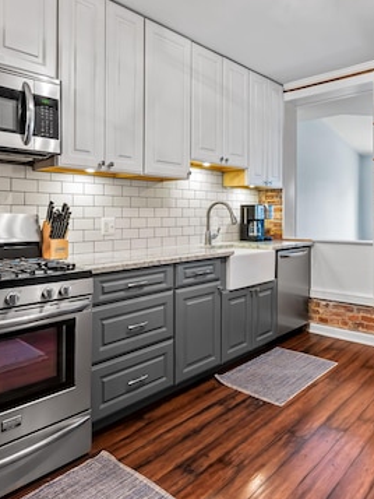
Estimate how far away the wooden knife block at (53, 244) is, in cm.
245.5
